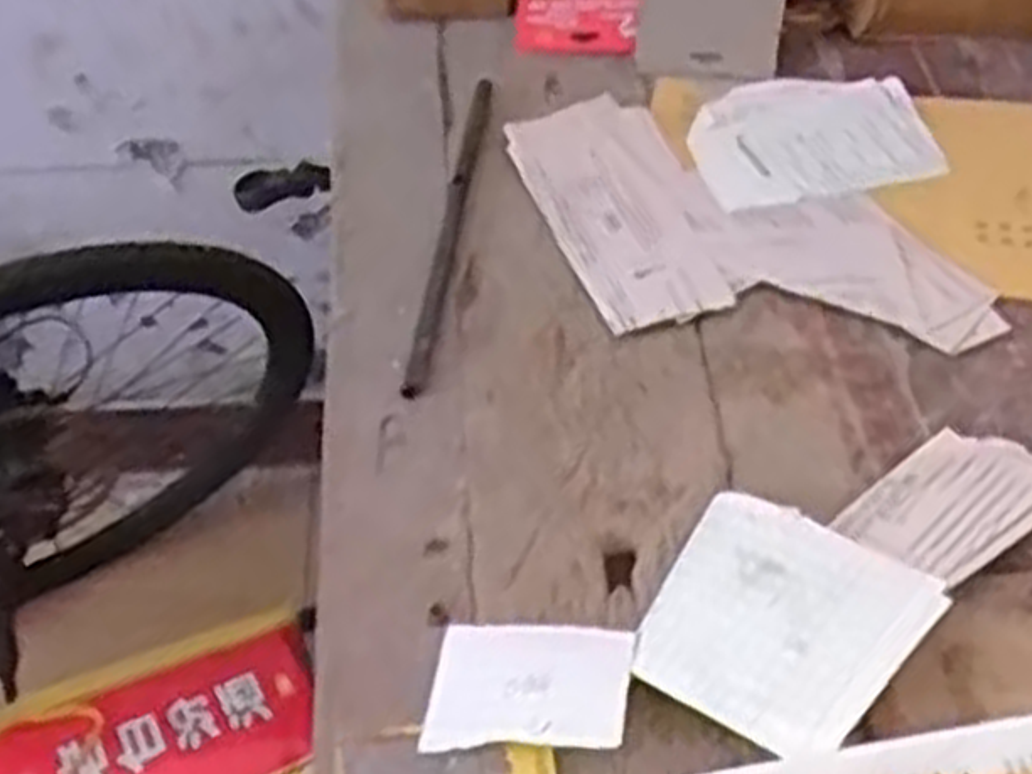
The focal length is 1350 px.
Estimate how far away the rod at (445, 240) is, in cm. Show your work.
Edges: (485, 79), (411, 399)
True size ≈ 20.3 cm
Size in pixels = √((485 − 411)² + (399 − 79)²) = 328 px
Depth = focal length × true size / size in pixels = 1350 × 20.3 / 328 = 83.6 cm
